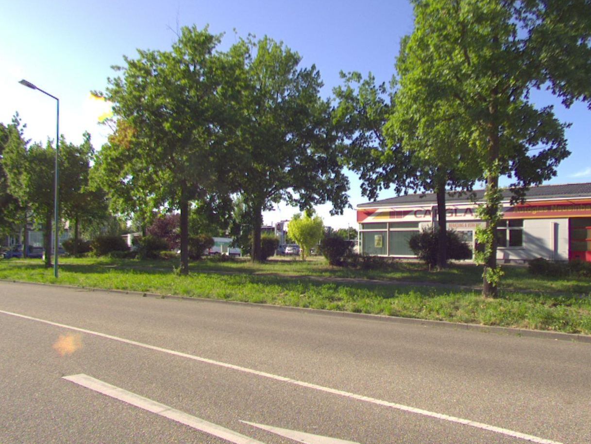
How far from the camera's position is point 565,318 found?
9165 millimetres

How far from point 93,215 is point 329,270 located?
2777 cm

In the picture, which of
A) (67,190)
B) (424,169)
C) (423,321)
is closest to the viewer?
(423,321)

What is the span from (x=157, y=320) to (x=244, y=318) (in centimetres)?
194

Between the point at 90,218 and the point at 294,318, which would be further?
the point at 90,218

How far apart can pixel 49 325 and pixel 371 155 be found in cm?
1456

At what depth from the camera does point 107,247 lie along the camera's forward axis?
42609 millimetres

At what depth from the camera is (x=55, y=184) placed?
2716 cm

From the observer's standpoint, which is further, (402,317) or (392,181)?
(392,181)

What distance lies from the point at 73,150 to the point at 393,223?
2154cm

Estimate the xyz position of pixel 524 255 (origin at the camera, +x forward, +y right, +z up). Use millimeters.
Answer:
(29468, 14056, -2003)

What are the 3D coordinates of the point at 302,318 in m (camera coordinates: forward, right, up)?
(11.38, 0.18, -2.21)

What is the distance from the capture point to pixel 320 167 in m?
25.4

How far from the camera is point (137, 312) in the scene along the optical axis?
1222 cm

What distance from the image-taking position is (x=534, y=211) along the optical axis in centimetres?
2917

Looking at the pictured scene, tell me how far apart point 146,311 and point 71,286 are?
30.4ft

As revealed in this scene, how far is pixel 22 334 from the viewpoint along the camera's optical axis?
28.4 ft

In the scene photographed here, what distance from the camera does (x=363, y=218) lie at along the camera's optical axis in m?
36.9

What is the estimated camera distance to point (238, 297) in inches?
562

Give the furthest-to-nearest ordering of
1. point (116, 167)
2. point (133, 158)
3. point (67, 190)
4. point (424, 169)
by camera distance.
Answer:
point (67, 190)
point (116, 167)
point (424, 169)
point (133, 158)

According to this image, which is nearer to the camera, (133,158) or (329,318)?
(329,318)

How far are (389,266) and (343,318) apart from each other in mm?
12722

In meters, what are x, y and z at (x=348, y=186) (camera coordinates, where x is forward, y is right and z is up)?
(28.80, 3.20, 2.03)
